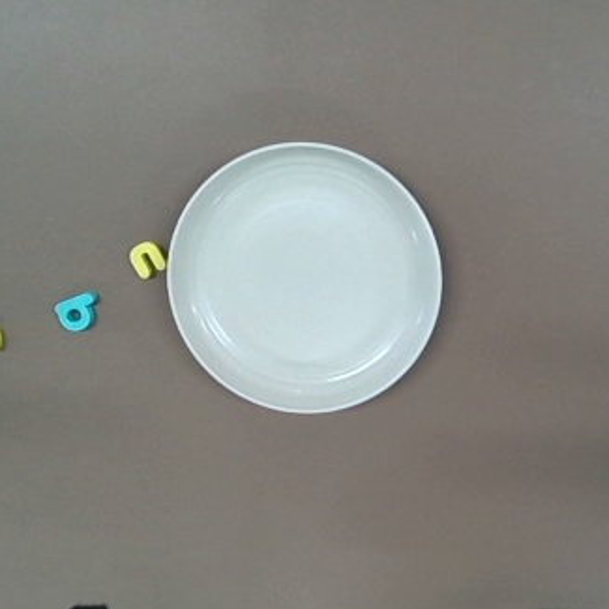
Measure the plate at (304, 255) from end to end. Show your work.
Actual size ≈ 20.1 cm
Edge pixels: (167, 278), (441, 278)
Apparent size = 441 − 167 = 274 px
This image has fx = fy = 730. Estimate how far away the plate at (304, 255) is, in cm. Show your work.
Depth = focal length × actual size ÷ apparent size = 730 × 20.1 ÷ 274 = 53.6 cm
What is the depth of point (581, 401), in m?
0.579
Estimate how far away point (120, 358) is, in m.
0.571
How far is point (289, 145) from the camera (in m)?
0.501
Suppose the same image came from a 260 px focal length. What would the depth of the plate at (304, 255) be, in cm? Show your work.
Depth = focal length × actual size ÷ apparent size = 260 × 20.1 ÷ 274 = 19.1 cm
